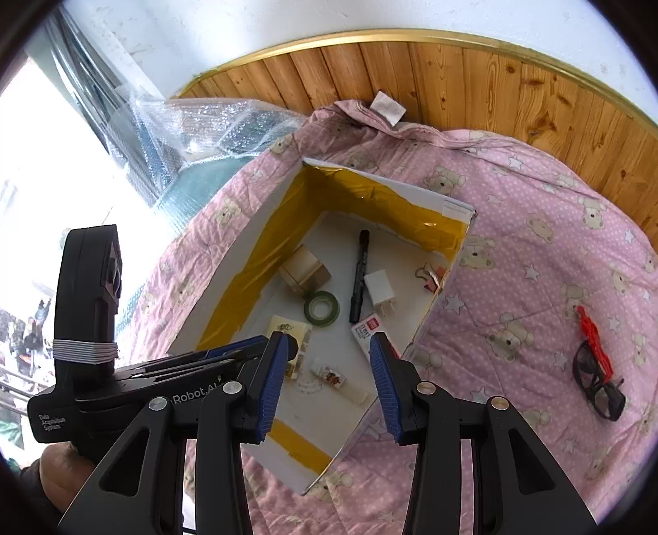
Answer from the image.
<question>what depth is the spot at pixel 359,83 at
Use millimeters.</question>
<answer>409 mm.</answer>
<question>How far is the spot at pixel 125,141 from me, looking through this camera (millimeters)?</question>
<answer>620 mm.</answer>
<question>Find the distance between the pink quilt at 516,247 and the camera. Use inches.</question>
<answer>11.6 in.</answer>
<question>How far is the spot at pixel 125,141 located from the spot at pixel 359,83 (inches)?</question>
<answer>32.8 in.</answer>
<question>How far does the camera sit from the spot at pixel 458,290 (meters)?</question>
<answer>0.303 m.</answer>
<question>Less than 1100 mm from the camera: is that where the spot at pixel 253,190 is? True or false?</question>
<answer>True.</answer>
